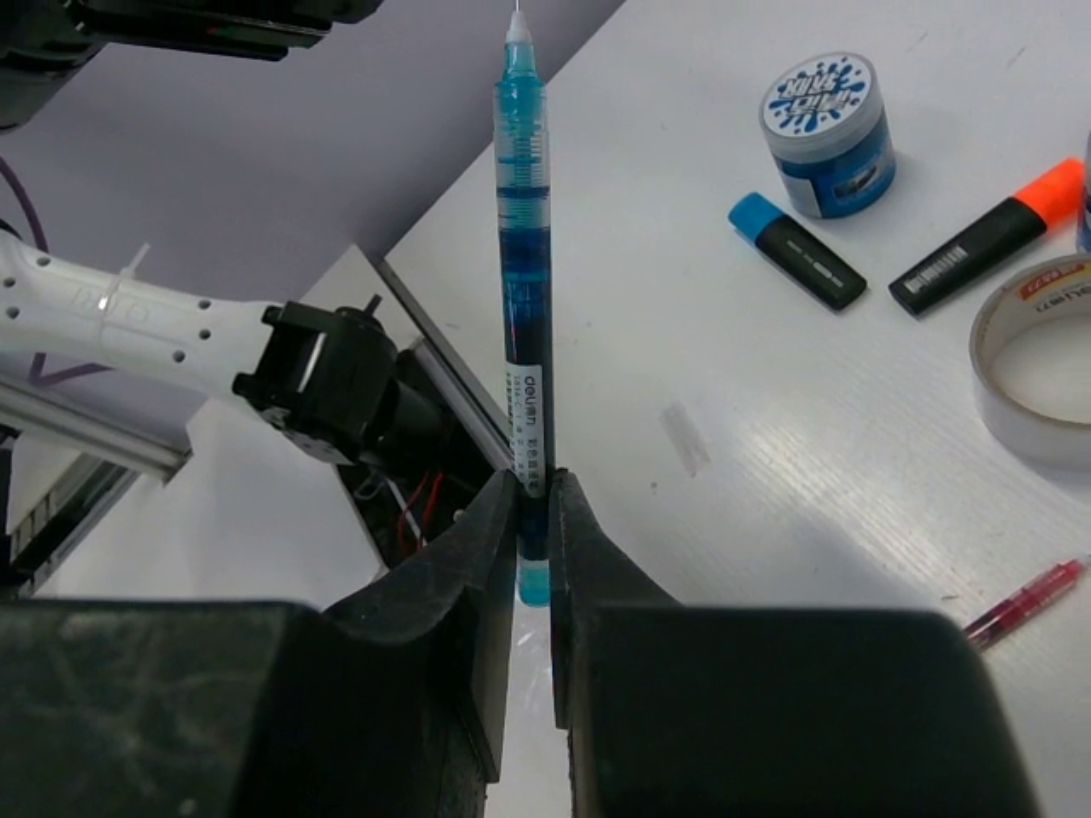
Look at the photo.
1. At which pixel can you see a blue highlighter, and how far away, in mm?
796,253, 397 mm
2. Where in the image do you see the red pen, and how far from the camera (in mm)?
1023,605, 276 mm
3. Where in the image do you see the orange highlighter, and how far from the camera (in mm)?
981,239, 342 mm
